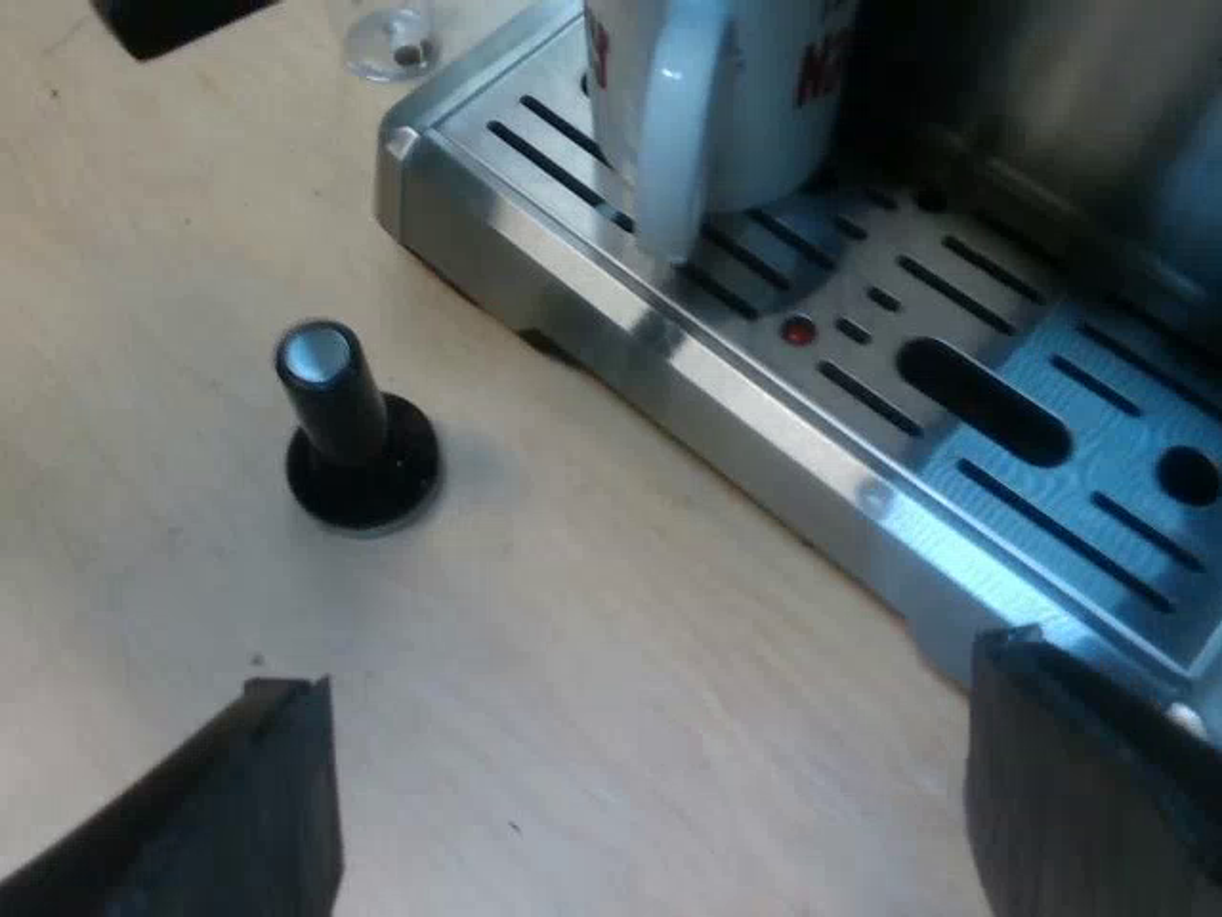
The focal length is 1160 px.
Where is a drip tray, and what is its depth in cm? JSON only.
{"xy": [631, 363], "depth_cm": 36.5}
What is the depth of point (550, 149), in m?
0.39
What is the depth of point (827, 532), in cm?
34.8
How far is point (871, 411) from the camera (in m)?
0.34
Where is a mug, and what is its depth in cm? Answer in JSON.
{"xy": [764, 96], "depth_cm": 32.8}
